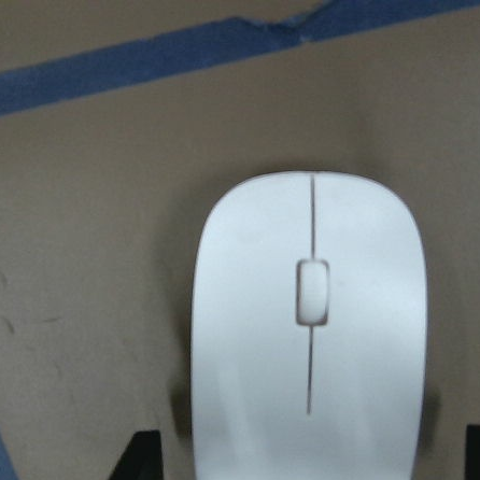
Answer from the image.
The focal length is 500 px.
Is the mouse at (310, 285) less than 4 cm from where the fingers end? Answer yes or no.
No
